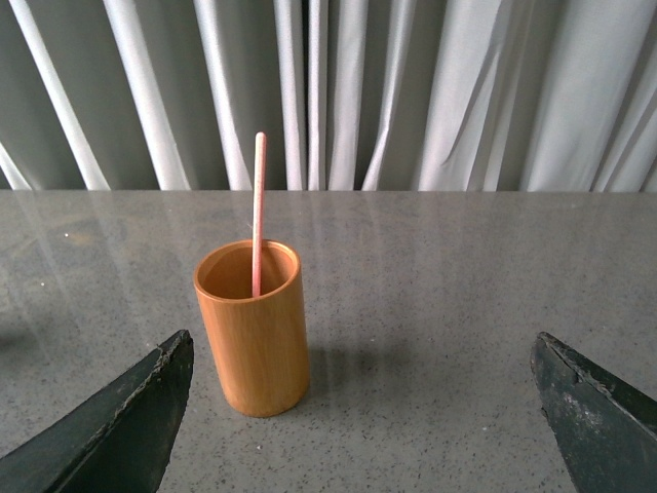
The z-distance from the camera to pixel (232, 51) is 598 mm.
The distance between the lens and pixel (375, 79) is 613 mm.
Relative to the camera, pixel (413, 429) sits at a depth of 336 mm.
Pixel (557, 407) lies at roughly 89 mm from the camera.
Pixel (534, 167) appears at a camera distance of 683 mm.
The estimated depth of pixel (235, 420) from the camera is 346 mm.
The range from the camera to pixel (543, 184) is 686 mm.
